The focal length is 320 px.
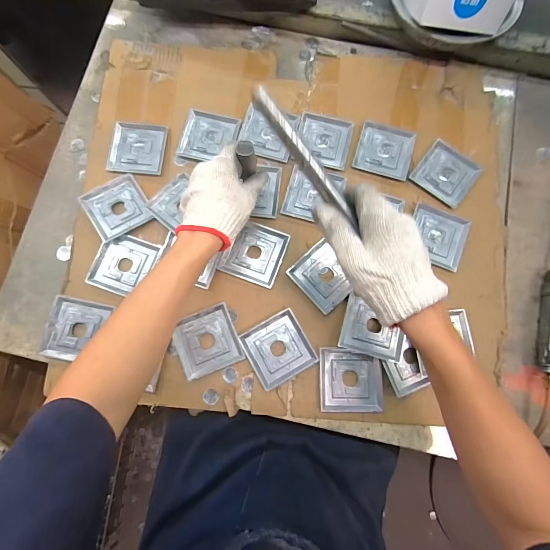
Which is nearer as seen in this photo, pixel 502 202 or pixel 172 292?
pixel 172 292

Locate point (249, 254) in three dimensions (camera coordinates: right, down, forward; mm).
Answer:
(-39, -33, 491)

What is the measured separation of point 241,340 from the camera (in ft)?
1.525

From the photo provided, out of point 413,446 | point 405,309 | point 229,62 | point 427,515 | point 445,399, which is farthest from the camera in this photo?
point 427,515

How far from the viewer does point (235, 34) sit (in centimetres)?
57.8

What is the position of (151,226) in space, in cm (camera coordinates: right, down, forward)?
(-19.7, -7.8, 50.4)

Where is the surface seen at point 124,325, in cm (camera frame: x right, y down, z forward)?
(-14.9, 5.0, 31.2)

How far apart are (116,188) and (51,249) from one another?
0.139 metres

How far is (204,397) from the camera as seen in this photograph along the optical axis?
17.91 inches

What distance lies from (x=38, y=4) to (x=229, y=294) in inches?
49.53

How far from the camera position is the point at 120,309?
0.323m

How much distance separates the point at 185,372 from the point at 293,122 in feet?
1.436

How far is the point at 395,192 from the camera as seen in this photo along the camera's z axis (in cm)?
51.5

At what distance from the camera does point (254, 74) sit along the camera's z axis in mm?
556

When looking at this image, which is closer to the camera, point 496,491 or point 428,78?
point 496,491

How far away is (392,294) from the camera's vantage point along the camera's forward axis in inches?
10.86

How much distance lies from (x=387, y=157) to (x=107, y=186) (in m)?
0.463

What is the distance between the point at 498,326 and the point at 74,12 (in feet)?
4.918

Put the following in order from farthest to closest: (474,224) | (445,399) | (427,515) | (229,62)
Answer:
(427,515) > (229,62) > (474,224) > (445,399)

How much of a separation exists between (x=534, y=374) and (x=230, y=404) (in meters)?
0.439

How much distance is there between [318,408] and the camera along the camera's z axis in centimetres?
44.9

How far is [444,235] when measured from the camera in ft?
1.635

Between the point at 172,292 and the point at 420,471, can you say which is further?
the point at 420,471
